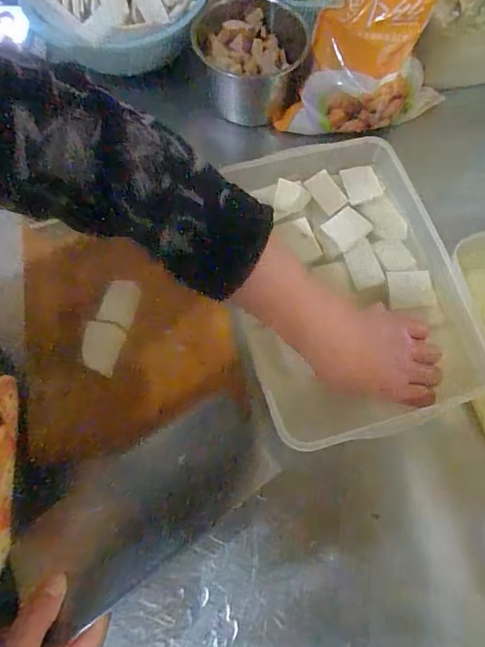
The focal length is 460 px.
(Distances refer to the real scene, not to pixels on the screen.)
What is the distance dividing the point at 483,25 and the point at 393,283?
13.61 inches

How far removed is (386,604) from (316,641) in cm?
6.5

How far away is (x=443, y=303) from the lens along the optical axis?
0.416m

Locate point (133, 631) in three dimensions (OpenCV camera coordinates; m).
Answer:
(-0.087, 0.247, 0.408)

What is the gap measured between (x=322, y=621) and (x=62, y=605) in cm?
21.3

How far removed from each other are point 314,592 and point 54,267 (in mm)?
397

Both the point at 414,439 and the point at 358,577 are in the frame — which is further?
the point at 414,439

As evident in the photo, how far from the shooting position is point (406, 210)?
1.463ft

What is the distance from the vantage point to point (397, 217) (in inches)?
17.52

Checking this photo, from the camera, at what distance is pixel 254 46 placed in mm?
537

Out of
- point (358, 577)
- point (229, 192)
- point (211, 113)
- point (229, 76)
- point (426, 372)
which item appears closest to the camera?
point (229, 192)

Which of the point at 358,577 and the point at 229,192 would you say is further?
the point at 358,577

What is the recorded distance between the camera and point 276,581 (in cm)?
41.8

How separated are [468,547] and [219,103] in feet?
1.819

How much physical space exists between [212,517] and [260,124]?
1.490 ft

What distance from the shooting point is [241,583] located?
0.419 m

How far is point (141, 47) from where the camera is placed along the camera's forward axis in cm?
52.5

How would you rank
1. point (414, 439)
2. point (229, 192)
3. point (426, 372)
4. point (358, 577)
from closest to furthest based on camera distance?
point (229, 192)
point (426, 372)
point (358, 577)
point (414, 439)

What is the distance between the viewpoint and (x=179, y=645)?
1.334ft

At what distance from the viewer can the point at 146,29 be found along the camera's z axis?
510mm

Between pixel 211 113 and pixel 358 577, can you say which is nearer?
pixel 358 577

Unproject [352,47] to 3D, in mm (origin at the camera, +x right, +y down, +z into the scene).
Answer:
(117, -294, 460)

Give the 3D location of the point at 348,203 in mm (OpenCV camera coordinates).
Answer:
(108, -123, 452)
